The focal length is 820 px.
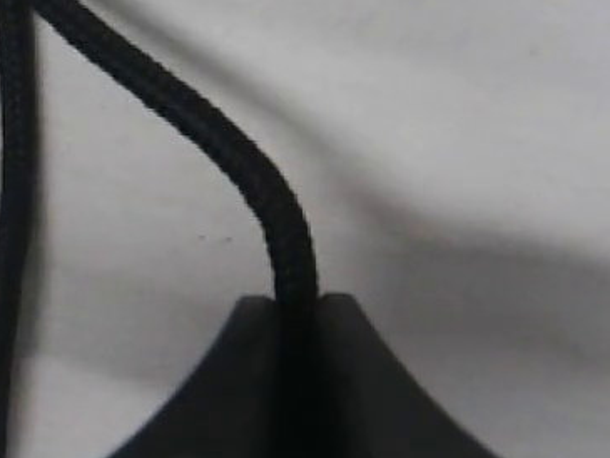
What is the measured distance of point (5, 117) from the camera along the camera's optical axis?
0.158m

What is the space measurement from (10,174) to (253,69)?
5.4cm

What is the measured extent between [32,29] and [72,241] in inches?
1.72

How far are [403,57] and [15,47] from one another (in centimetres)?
7.3

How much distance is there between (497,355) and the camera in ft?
0.528

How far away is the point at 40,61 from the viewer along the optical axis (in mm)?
157

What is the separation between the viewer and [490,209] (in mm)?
152

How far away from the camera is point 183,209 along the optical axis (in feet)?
0.533

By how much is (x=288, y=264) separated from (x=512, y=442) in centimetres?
7.2

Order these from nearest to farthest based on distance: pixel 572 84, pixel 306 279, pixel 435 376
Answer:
pixel 306 279, pixel 572 84, pixel 435 376

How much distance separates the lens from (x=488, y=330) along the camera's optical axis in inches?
6.28

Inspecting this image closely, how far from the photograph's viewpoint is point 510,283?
0.156 metres

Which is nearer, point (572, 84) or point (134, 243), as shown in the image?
point (572, 84)

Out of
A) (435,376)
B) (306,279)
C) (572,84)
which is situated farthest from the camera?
(435,376)

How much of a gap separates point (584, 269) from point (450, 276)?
2.4cm

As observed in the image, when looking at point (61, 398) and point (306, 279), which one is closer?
point (306, 279)

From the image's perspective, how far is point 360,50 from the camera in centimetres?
14.6

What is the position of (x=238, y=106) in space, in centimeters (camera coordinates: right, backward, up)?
(-1.3, -15.3, 2.3)

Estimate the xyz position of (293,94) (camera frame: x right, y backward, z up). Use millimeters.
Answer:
(-2, -151, 25)

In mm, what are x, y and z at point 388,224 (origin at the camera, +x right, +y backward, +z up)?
(16, -156, 1)

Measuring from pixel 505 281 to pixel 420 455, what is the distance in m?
0.084

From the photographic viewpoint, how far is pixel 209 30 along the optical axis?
0.490ft

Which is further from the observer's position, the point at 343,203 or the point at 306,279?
the point at 343,203
